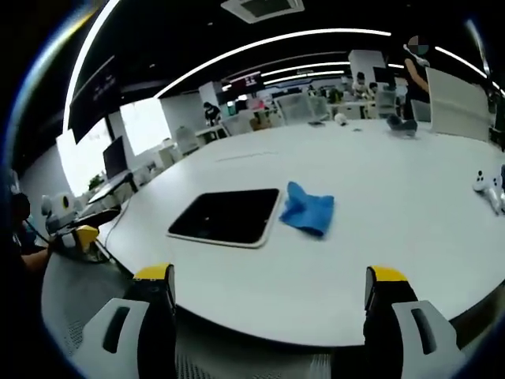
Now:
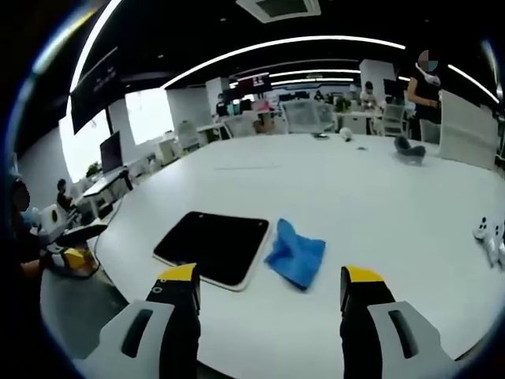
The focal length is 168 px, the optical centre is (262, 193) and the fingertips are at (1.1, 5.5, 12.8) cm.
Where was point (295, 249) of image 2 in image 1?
[307, 203]
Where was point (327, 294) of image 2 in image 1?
[344, 241]
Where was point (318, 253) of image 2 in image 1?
[329, 205]
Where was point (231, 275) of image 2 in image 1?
[249, 235]
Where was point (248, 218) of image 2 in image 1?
[259, 189]
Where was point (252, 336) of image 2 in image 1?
[276, 287]
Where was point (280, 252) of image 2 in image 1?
[293, 209]
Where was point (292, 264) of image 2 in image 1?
[306, 215]
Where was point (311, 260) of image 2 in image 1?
[323, 211]
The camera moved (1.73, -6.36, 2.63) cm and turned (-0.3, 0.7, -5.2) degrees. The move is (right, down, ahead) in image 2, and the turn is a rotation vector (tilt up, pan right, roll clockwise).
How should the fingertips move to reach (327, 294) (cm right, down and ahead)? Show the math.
In image 1: (344, 241)
Lens distortion: too large to triangulate
Depth: about 18.5 cm
Right of the camera: about 8.8 cm
Down from the camera: about 13.6 cm
Offset = (right, down, depth) - fingertips = (8.8, 13.6, 18.5) - (1.1, 5.5, 12.8) = (7.7, 8.1, 5.7) cm
Would closing now pinch that exact spot? no
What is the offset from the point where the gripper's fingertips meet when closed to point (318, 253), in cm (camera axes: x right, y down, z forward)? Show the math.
In image 1: (329, 205)
Lens distortion: too large to triangulate
Depth: about 23.5 cm
Right of the camera: about 8.6 cm
Down from the camera: about 9.2 cm
Offset = (right, down, depth) - fingertips = (8.6, 9.2, 23.5) - (1.1, 5.5, 12.8) = (7.5, 3.7, 10.7) cm
Would closing now pinch that exact spot? no
